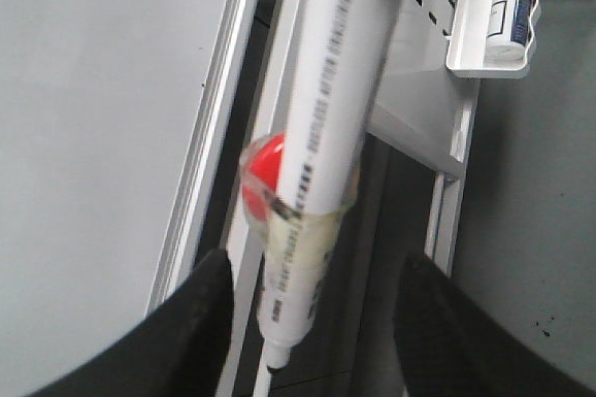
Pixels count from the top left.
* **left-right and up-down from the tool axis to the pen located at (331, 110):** 0.3 centimetres right; 4.6 centimetres up
